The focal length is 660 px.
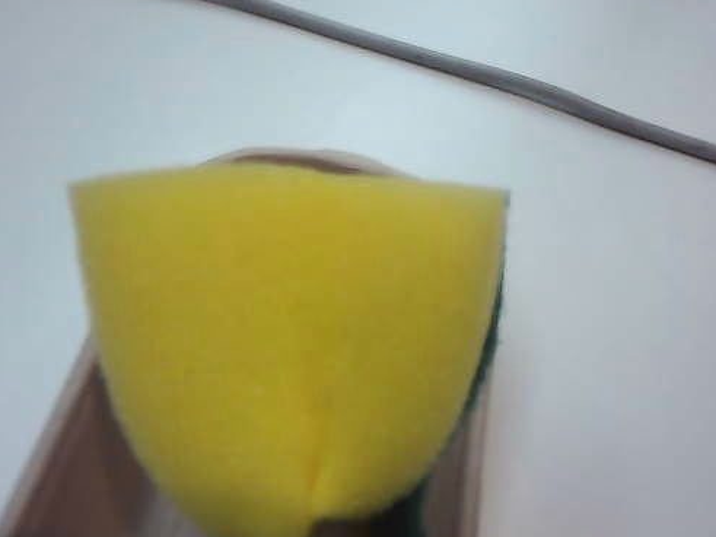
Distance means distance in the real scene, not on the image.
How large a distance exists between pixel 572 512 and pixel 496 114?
0.572 ft

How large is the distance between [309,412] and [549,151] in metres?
0.231

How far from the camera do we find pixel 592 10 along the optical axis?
349 millimetres

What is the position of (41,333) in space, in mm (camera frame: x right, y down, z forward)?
(-110, 23, 232)

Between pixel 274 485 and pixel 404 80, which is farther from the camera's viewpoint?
pixel 404 80

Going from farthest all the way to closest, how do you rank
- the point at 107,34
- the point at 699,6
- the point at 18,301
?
the point at 699,6 > the point at 107,34 > the point at 18,301

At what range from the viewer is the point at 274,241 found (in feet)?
0.360

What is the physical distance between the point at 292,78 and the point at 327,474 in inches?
9.27

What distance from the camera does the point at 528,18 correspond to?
34.1 cm

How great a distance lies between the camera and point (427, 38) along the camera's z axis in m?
0.325

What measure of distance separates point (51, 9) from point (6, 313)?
15.5 centimetres

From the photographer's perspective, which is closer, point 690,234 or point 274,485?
point 274,485

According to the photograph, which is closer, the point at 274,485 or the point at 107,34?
the point at 274,485

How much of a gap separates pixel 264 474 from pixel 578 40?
0.308 m

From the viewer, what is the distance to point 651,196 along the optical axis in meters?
0.294

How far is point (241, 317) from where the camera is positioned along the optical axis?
4.17 inches

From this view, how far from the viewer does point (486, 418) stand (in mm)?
237

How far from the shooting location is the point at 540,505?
0.737 ft

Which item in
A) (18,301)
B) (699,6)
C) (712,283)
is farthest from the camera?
(699,6)

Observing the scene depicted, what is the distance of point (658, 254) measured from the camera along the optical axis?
28.0 centimetres

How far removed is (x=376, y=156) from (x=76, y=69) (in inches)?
5.45

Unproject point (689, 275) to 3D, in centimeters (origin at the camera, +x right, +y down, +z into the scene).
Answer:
(13.8, 0.3, 27.7)

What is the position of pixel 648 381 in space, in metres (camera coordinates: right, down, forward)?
(0.109, 0.043, 0.251)
